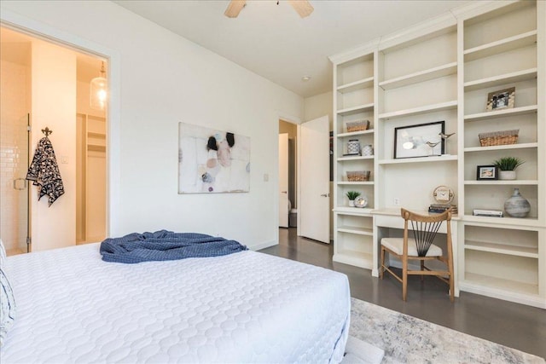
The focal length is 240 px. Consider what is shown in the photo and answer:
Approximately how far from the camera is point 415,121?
118 inches

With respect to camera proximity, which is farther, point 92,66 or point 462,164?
point 92,66

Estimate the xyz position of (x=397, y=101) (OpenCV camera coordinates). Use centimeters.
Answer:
(164, -105, 316)

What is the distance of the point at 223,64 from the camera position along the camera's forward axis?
3389mm

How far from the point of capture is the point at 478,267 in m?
2.63

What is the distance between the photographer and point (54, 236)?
313 centimetres

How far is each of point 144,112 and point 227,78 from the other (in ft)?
4.44

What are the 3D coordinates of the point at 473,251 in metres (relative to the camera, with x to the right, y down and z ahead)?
(2.22, 0.77, 2.67)

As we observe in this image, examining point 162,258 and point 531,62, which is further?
point 531,62

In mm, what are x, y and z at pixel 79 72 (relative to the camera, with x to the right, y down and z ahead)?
(-3129, -1768, 3904)

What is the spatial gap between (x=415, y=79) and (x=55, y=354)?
12.0 ft

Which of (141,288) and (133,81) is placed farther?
(133,81)

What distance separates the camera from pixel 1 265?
3.04 feet

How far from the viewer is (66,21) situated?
2.08 m

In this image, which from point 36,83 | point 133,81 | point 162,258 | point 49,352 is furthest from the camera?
point 36,83

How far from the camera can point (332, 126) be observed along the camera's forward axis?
15.0ft

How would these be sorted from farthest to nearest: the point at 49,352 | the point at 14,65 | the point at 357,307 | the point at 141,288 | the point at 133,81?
the point at 14,65, the point at 133,81, the point at 357,307, the point at 141,288, the point at 49,352

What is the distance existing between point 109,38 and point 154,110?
73 cm

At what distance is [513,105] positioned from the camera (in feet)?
7.64

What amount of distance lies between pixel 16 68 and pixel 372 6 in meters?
5.00

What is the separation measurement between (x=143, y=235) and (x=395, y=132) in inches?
121

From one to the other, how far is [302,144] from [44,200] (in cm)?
397

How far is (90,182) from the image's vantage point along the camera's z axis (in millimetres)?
4387
